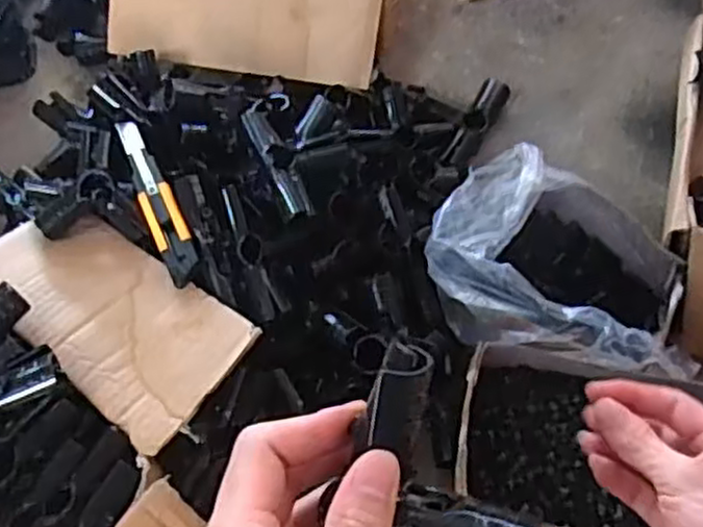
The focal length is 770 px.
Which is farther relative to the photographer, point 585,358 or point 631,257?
point 631,257

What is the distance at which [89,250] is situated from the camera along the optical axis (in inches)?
28.20

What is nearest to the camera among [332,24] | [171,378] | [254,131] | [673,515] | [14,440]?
[673,515]

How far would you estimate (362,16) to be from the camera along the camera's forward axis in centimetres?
85.5

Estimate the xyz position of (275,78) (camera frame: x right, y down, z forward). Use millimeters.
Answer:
(-86, -208, 867)

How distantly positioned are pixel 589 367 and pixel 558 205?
7.70 inches

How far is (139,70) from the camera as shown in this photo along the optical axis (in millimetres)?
835

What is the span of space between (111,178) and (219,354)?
210 mm

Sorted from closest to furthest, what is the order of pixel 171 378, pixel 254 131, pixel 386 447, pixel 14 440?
pixel 386 447 < pixel 14 440 < pixel 171 378 < pixel 254 131

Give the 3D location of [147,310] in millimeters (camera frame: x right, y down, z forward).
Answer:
(-181, 42, 682)

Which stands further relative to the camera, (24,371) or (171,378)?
(171,378)

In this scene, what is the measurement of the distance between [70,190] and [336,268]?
0.26m

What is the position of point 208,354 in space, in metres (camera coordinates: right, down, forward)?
(-0.121, 0.077, 0.656)

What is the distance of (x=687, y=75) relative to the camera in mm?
779

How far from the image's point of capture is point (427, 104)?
88.6cm

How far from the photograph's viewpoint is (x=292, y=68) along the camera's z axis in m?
0.87

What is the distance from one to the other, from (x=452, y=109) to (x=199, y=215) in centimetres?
33.5

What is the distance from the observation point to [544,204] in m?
0.81

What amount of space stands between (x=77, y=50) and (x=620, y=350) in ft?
2.45

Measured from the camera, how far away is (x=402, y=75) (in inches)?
37.27

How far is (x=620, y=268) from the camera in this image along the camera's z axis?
79.7cm

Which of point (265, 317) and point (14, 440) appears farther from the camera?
point (265, 317)

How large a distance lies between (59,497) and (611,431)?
0.40 metres
